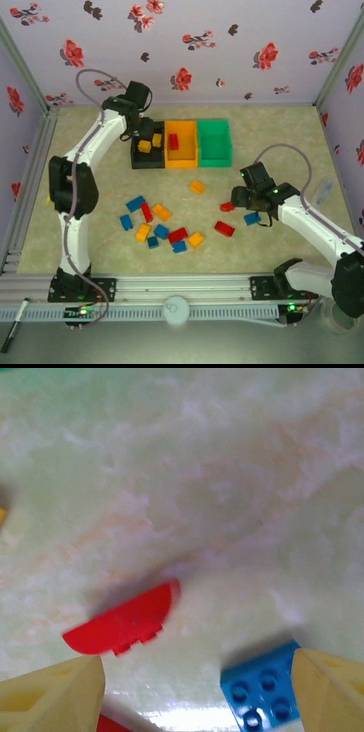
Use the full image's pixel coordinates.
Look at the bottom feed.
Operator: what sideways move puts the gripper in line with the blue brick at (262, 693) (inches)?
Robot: Right by 1.4 inches.
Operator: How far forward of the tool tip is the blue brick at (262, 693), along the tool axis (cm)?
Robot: Roughly 3.9 centimeters.
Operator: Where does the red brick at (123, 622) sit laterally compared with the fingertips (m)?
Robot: Left by 0.037 meters.
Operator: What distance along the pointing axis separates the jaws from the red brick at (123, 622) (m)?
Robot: Roughly 0.052 meters.
